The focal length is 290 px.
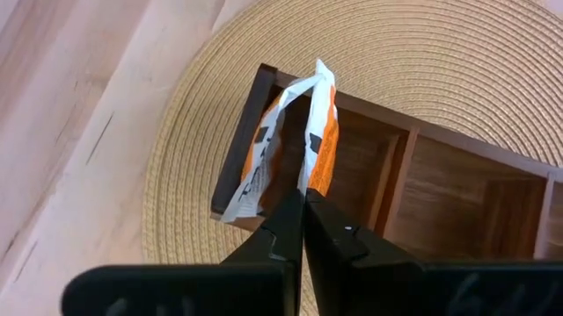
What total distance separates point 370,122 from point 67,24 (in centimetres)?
20.3

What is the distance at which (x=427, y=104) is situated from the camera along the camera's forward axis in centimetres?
20.1

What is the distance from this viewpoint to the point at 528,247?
0.147 m

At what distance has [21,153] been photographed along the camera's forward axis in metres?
0.174

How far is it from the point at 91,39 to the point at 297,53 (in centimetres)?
13.6

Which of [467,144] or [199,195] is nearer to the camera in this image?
[467,144]

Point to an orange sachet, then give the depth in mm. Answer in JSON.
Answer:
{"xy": [321, 140], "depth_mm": 118}

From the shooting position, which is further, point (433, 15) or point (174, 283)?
point (433, 15)

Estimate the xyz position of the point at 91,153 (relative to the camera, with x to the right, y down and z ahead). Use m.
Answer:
(-0.118, -0.002, 0.178)

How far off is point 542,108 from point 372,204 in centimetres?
16.1

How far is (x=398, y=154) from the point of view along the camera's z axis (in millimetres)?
151

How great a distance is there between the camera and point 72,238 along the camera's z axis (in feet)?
0.559

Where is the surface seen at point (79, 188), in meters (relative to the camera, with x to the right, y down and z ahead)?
(-0.123, 0.019, 0.174)

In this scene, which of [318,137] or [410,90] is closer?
[318,137]

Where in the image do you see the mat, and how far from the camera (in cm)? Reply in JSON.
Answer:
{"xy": [176, 202], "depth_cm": 17.8}

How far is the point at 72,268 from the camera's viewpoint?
0.553ft

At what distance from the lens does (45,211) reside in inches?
6.74

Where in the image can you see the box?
(413, 167)

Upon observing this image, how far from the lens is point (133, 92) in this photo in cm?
18.4

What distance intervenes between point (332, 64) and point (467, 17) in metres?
0.113
